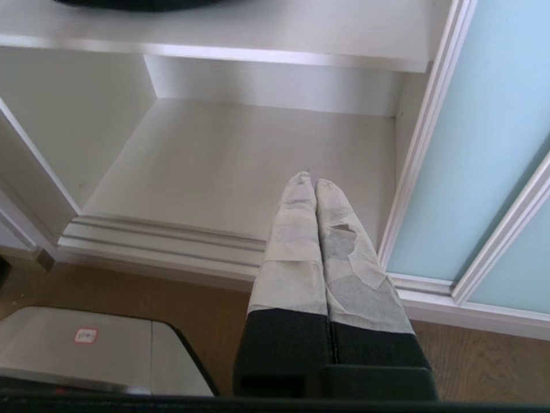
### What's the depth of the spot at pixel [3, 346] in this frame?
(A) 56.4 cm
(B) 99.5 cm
(A) 56.4 cm

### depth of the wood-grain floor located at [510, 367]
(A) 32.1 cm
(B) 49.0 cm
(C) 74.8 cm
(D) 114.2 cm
(C) 74.8 cm

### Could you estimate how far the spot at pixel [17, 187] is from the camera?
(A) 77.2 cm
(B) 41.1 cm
(A) 77.2 cm

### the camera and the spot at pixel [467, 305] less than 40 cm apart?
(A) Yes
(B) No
(B) No

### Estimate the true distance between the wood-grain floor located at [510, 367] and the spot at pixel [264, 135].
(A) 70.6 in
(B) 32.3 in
(B) 32.3 in

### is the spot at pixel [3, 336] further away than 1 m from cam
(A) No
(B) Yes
(A) No

